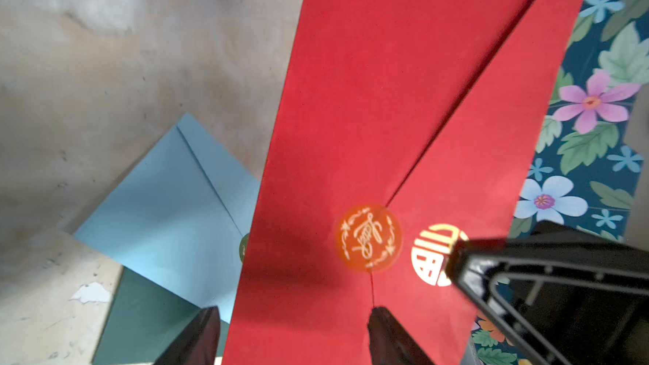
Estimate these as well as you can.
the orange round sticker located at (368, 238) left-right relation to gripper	right
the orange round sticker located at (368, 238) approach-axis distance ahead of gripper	2.9 cm
